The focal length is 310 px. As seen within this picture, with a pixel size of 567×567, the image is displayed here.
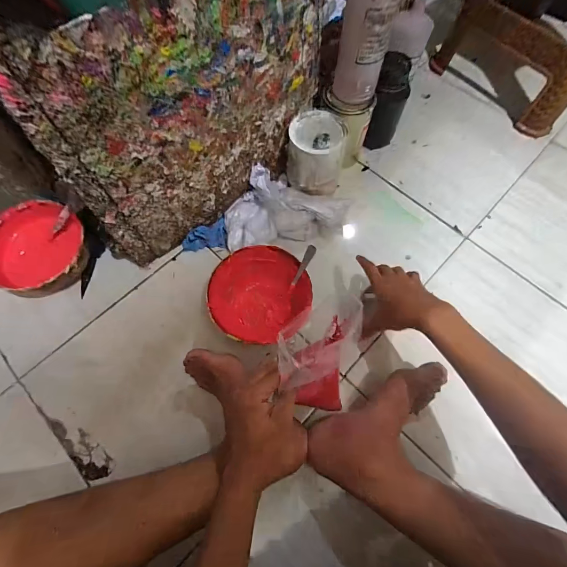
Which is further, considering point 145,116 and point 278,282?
point 278,282

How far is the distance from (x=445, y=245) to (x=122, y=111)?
0.60m

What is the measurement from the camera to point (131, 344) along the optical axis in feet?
1.85

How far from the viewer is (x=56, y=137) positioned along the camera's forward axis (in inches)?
13.14

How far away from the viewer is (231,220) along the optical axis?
628 mm

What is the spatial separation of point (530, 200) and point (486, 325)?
1.079 ft

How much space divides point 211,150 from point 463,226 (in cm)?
54.5

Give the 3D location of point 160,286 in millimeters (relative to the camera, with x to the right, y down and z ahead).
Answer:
(-240, 6, 604)

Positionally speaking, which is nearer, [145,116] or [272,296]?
[145,116]

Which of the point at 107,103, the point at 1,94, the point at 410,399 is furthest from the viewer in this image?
the point at 410,399

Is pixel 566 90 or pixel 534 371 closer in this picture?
pixel 534 371

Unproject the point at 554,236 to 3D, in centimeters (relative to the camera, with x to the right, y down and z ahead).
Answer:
(57.5, -10.0, 65.6)

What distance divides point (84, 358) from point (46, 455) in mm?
152

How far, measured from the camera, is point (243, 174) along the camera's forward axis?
604mm

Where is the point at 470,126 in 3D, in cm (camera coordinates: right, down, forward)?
(47.7, -40.2, 79.0)

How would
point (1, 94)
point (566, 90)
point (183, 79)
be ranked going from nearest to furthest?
point (1, 94)
point (183, 79)
point (566, 90)

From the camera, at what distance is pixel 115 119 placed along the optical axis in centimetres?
35.7

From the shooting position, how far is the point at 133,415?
0.52 meters

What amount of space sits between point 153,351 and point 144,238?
0.20 meters

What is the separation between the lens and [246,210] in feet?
2.04

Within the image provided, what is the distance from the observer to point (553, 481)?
0.29 m

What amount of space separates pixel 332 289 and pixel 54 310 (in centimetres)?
58.7

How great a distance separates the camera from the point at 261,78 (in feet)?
1.52
